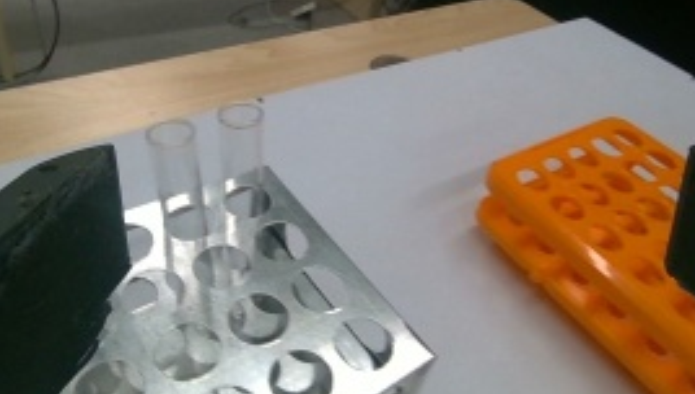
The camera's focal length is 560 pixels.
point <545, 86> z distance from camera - 18.4 in
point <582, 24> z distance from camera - 22.5 in
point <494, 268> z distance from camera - 12.2 in
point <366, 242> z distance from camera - 12.2 in
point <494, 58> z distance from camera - 19.2 in
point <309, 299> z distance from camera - 7.4 in
